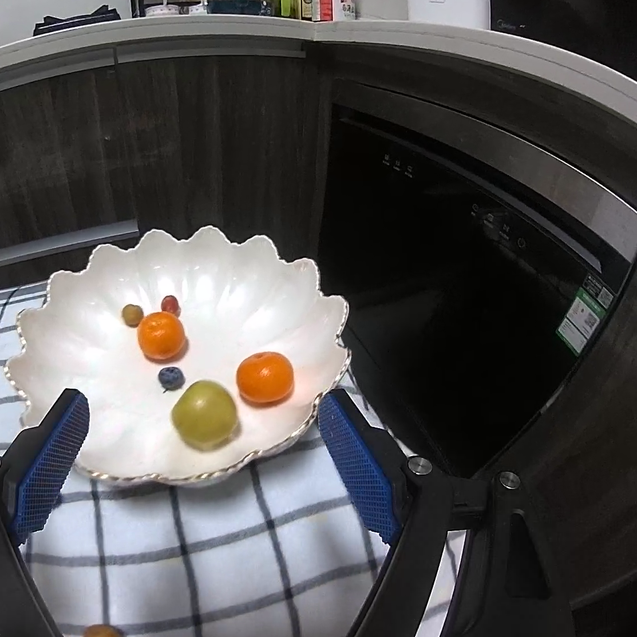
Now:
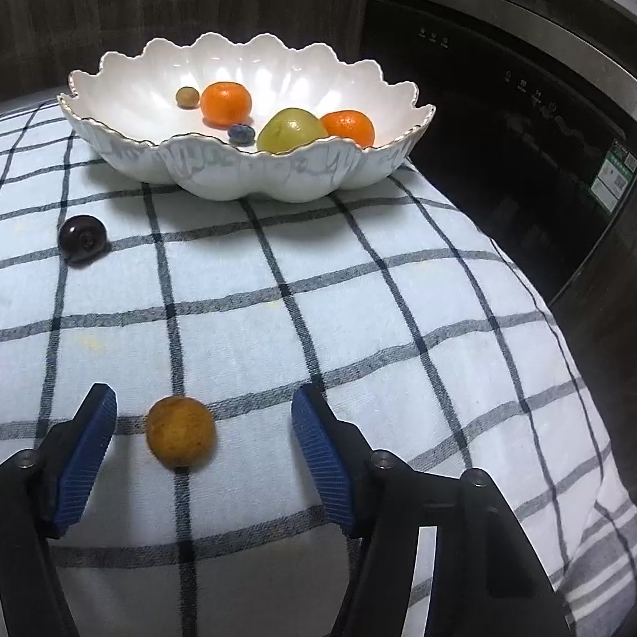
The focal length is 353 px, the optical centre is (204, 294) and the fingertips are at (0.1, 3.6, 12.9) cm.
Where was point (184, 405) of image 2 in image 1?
[107, 630]
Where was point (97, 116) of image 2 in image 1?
[43, 358]
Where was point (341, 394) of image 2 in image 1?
[212, 627]
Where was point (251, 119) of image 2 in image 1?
[186, 346]
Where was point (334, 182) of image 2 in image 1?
[235, 470]
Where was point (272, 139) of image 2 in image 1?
[182, 419]
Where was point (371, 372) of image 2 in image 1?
[238, 615]
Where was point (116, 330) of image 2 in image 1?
[66, 571]
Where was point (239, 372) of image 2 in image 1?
[144, 610]
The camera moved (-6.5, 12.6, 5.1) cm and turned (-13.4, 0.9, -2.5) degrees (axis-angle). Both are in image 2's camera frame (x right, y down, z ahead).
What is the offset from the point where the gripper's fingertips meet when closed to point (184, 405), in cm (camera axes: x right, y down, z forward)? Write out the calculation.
In image 1: (107, 630)
Lens distortion: too large to triangulate
Depth by eye ≈ 12.0 cm
Right of the camera = (x − centre x) × depth / focal length = (184 − 204) × 12.0 / 353 = -0.7 cm
Down from the camera = (y − centre y) × depth / focal length = (405 − 294) × 12.0 / 353 = 3.8 cm
Offset = (right, down, depth) − fingertips = (-0.7, 3.8, 12.0) − (0.1, 3.6, 12.9) = (-0.8, 0.2, -0.9) cm
Between the fingers? yes
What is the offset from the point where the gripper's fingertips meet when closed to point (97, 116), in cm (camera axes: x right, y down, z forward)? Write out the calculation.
In image 1: (43, 358)
Lens distortion: too large to triangulate
Depth by eye ≈ 24.2 cm
Right of the camera ≈ -8.3 cm
Down from the camera ≈ -13.9 cm
Offset = (right, down, depth) − fingertips = (-8.3, -13.9, 24.2) − (0.1, 3.6, 12.9) = (-8.4, -17.5, 11.3) cm
Between the fingers? no
